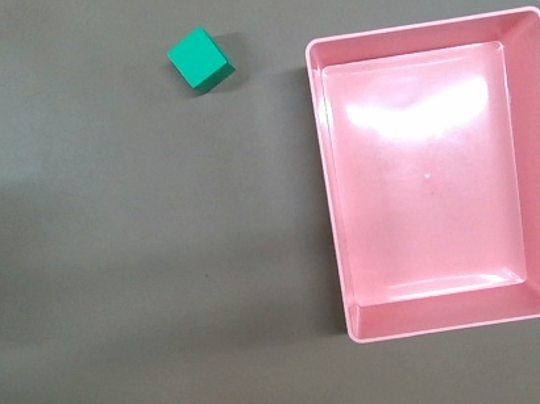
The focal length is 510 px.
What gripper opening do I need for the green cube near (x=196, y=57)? 4.9cm.
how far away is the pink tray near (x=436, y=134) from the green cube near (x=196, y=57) 29.0cm.
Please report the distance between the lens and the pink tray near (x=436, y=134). 61.7cm.
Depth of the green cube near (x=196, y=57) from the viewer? 55.6cm.
